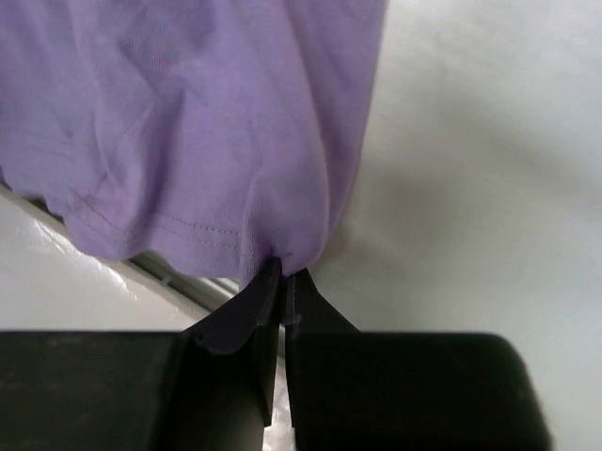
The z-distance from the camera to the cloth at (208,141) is 13.4 cm.
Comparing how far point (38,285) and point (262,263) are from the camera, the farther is point (38,285).
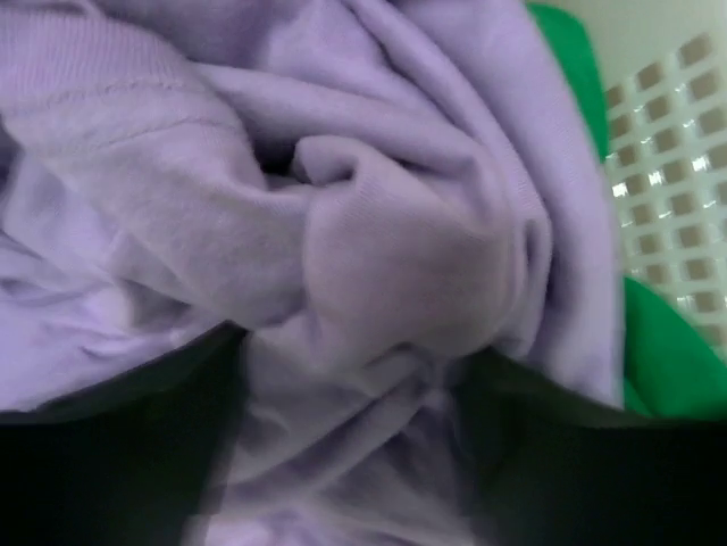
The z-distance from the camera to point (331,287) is 9.8 cm.
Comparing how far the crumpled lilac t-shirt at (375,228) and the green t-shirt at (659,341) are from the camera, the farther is the green t-shirt.
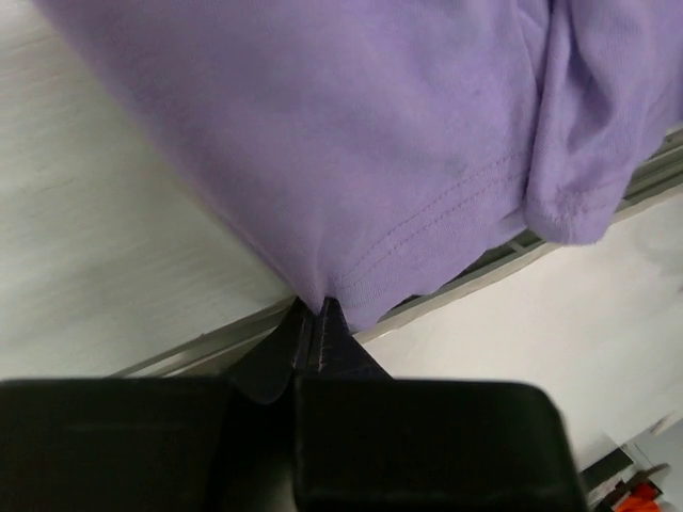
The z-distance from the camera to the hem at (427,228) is 14.3 cm.
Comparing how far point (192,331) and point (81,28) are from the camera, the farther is point (192,331).
